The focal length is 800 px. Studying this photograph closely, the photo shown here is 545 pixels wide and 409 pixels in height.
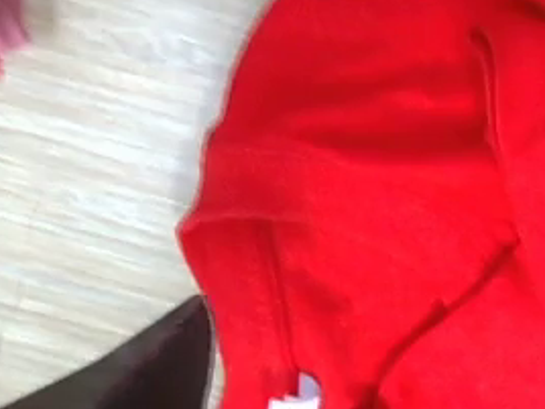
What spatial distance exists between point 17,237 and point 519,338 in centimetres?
16.6

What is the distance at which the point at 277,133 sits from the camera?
0.723 ft

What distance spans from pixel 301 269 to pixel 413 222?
0.126ft

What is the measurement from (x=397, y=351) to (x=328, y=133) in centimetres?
7.8

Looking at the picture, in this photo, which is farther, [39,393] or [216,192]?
[216,192]

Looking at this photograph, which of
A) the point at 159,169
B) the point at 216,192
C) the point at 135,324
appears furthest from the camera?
the point at 135,324

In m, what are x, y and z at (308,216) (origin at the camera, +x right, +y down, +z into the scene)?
(0.011, 0.003, 0.229)

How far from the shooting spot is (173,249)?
10.36 inches

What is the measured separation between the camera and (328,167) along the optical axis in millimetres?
222

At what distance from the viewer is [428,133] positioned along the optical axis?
0.215m

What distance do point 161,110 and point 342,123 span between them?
5.6 cm

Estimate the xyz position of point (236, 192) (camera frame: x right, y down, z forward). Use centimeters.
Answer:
(-0.9, -0.3, 22.7)

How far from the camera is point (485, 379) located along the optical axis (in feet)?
0.805

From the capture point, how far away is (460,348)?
24.4 centimetres

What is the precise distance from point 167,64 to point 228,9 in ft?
0.083

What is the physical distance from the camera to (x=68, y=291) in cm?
28.3

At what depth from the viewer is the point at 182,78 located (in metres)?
0.234

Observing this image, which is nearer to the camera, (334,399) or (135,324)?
(334,399)

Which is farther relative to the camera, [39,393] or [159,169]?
[159,169]

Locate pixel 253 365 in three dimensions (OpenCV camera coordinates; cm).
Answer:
(-0.6, 5.3, 26.6)

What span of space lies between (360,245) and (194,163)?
0.181 ft

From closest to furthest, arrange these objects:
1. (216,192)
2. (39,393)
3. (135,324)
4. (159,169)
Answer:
(39,393)
(216,192)
(159,169)
(135,324)

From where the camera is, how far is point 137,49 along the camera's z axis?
234 millimetres
